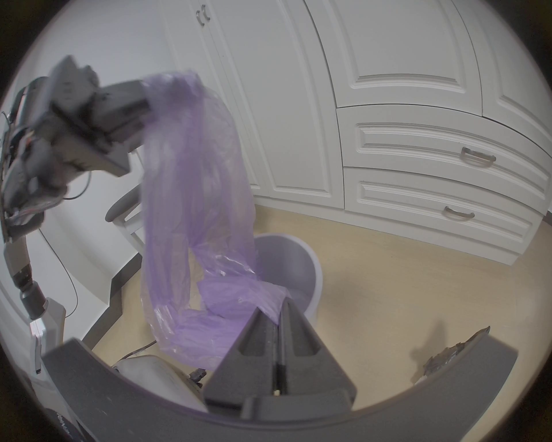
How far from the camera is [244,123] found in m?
0.570

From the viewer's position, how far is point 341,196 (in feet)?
1.746

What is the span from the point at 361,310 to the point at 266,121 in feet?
2.311

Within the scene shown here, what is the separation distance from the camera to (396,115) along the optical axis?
0.836 feet

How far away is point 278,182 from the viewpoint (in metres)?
0.695

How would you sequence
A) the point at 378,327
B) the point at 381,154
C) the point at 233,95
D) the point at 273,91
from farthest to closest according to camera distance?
the point at 233,95 → the point at 273,91 → the point at 381,154 → the point at 378,327

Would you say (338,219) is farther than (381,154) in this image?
Yes

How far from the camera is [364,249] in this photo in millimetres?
487

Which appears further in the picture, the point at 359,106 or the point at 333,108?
the point at 333,108

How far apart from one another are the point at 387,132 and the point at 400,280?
42.8cm

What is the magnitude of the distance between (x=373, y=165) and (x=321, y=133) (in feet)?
0.623

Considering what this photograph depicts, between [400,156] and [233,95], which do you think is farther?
[233,95]

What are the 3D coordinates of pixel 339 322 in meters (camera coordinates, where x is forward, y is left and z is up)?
(0.336, -0.173, -0.270)

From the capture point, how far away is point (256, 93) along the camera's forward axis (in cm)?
43.8

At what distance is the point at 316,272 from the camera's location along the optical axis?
22.7 centimetres

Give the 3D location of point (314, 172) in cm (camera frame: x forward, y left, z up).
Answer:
(53.8, -14.7, 18.7)

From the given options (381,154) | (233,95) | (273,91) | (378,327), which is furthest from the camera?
(233,95)

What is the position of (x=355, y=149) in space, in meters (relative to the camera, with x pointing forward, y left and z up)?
(0.386, -0.238, 0.216)

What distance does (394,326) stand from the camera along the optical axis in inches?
10.62

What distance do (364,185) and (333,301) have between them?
0.381m

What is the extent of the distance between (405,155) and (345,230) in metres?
0.362

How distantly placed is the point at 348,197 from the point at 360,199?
0.042 metres

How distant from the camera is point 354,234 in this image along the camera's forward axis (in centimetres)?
55.5
